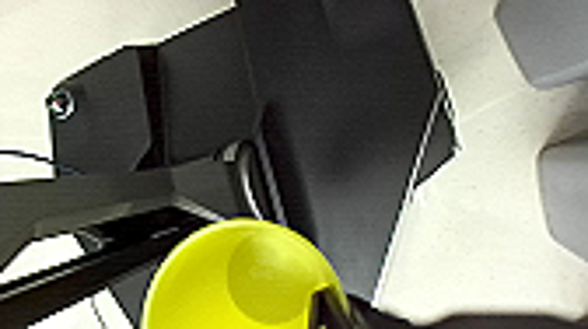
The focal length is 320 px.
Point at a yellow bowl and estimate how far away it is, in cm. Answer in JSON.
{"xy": [239, 278], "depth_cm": 18.5}
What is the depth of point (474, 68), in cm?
63.7
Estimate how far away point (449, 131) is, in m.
0.43
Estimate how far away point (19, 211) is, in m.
0.18
